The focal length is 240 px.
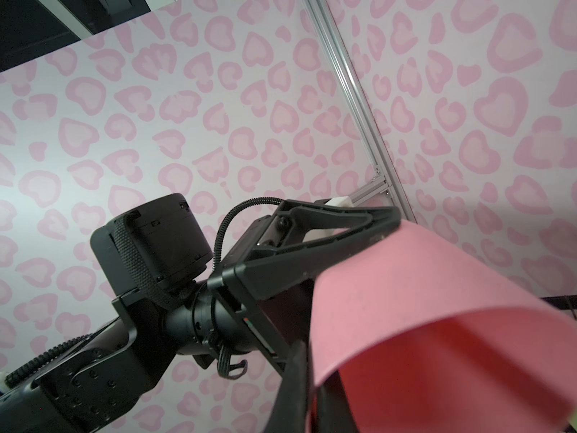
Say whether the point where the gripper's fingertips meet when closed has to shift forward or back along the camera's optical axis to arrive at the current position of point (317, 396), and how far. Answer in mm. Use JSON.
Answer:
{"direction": "back", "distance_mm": 29}

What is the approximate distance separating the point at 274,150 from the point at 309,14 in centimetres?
31.5

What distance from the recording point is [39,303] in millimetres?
551

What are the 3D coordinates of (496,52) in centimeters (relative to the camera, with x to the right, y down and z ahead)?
(27.8, -20.4, 29.8)

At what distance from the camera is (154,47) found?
55.4 centimetres

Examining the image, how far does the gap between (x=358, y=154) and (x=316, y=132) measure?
4.82 inches

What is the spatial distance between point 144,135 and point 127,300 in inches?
18.48

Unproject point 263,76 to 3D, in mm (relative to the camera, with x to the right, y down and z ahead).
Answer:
(-56, -311, 582)

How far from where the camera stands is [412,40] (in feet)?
1.332

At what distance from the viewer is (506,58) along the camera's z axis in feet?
0.957

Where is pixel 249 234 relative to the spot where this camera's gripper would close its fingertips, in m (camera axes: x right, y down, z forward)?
(-0.032, -0.040, 0.070)

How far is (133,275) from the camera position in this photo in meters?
0.187

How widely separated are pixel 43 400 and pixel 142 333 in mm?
75

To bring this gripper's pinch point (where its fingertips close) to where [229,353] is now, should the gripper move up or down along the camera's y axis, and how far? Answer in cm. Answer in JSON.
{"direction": "down", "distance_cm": 3.9}

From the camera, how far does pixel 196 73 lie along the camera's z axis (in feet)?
1.857

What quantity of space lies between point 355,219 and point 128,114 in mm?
601

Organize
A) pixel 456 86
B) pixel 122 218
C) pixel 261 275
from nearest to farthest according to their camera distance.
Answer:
pixel 261 275 → pixel 122 218 → pixel 456 86

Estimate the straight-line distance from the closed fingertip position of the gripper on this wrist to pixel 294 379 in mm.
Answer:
24

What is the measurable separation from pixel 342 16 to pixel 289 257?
0.616m

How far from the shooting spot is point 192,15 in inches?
21.98

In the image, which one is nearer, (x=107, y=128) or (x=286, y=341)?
(x=286, y=341)

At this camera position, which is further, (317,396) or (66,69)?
(66,69)

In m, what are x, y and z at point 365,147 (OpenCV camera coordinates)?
(0.207, -0.170, 0.624)

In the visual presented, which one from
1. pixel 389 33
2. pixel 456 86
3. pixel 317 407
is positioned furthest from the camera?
pixel 389 33

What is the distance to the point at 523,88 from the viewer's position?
286 mm

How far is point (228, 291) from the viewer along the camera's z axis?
137 mm
